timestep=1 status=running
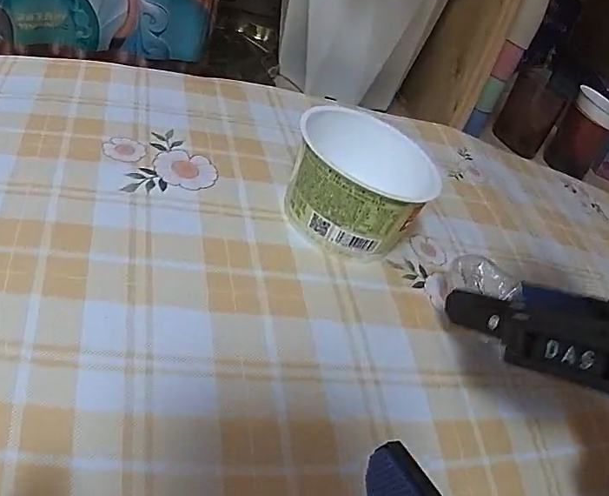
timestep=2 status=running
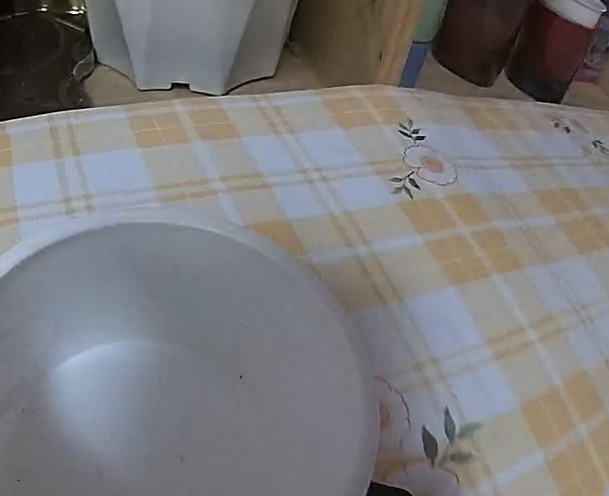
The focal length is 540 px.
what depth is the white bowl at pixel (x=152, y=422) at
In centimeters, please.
10.3 cm.
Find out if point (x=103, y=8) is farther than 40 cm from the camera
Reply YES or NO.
NO.
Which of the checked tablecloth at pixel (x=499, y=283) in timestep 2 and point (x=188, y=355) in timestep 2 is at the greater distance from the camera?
The checked tablecloth at pixel (x=499, y=283) in timestep 2.
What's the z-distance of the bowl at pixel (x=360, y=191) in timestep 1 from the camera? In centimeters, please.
26.5 cm.
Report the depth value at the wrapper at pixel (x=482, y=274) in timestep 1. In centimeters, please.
31.1 cm.
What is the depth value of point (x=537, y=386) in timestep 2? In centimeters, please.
19.8 cm.
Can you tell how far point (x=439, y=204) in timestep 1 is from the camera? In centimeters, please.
39.0 cm.
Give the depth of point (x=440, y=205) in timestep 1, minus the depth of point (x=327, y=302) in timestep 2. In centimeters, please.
27.6 cm.
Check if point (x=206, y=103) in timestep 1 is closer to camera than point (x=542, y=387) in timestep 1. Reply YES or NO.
NO.
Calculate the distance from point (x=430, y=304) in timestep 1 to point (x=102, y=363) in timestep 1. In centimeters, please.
18.5 cm.
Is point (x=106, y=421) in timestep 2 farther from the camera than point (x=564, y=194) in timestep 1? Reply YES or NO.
NO.
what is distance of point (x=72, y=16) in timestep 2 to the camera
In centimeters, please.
35.0 cm.
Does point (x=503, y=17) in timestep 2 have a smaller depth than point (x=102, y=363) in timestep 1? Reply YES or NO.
NO.
